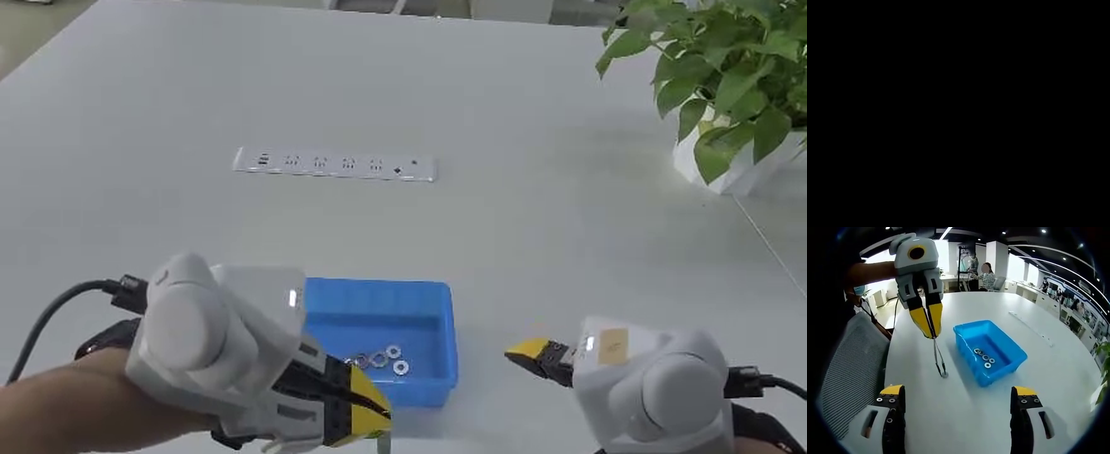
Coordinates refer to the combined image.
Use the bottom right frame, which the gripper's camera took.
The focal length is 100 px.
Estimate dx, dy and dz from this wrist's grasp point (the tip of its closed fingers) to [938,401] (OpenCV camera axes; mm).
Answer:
(-44, 52, 42)

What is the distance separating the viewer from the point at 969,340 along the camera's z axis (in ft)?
0.986

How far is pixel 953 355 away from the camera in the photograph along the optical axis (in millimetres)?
258

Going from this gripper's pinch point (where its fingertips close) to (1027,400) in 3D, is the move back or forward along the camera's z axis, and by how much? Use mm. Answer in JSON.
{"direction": "back", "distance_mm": 61}

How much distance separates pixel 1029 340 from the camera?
1.018 feet

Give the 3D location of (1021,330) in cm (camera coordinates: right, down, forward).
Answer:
(26.0, -5.0, 35.7)

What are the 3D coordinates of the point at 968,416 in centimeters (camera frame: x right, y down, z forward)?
(1.7, 13.5, 14.5)

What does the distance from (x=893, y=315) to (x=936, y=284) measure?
2697 millimetres

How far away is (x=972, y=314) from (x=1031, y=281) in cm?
595.8

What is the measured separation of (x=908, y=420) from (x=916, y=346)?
0.674ft

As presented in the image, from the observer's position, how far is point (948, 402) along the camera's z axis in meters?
0.167

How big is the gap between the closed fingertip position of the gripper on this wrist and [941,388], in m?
0.082

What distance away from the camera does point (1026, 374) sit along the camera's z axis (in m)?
0.208

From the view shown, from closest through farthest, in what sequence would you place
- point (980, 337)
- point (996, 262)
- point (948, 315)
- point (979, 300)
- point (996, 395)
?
point (996, 395) → point (980, 337) → point (948, 315) → point (979, 300) → point (996, 262)

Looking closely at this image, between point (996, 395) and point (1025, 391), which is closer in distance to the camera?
point (1025, 391)

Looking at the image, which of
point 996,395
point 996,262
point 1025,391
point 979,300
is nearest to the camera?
point 1025,391

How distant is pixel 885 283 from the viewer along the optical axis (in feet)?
9.100

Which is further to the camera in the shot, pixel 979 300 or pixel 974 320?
pixel 979 300

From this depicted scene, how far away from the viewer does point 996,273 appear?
3268 mm

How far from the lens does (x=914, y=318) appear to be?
0.126 m

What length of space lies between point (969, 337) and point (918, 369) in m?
0.173

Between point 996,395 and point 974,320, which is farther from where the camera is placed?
point 974,320

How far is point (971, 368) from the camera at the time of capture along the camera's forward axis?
0.219 metres

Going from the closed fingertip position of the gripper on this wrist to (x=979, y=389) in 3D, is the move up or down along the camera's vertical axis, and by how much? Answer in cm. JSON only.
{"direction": "down", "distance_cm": 3.5}

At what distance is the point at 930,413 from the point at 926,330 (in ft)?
0.492

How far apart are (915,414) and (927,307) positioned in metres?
0.191

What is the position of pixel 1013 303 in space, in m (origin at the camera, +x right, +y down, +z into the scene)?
(0.406, -0.296, 0.633)
